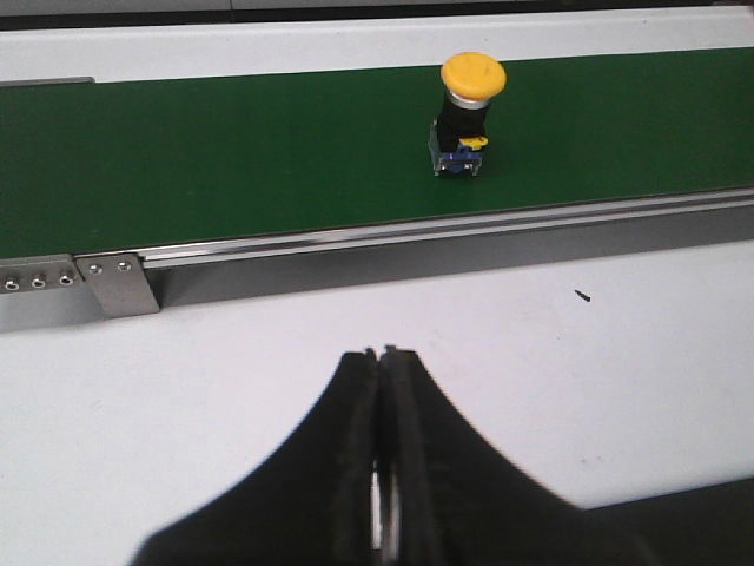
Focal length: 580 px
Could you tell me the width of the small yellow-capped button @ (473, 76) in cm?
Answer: 3.8
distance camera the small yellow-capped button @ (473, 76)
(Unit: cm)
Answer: 33.9
